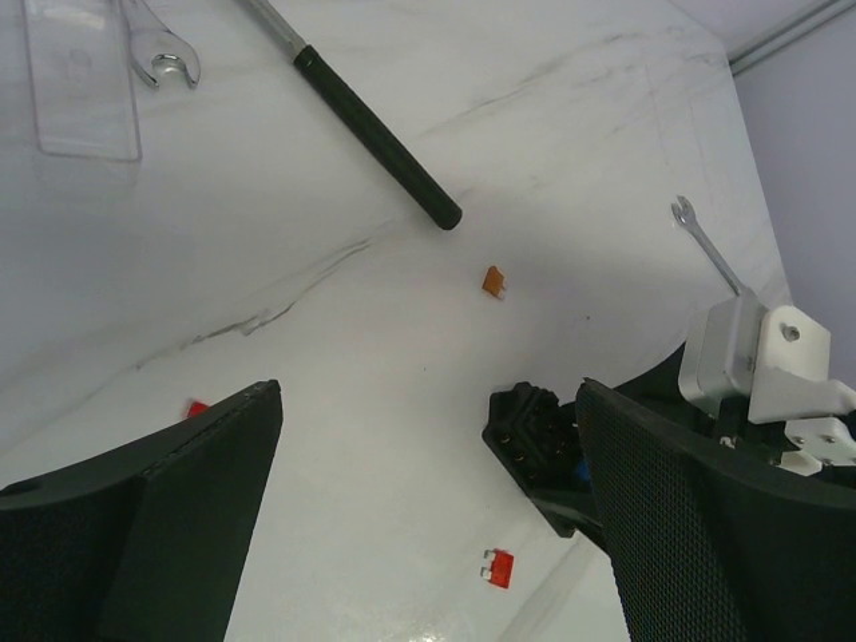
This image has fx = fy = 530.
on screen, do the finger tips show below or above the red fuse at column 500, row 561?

above

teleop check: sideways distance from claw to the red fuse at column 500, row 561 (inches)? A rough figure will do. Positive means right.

2

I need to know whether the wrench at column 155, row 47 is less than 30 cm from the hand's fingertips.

yep

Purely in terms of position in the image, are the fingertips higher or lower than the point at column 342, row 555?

higher

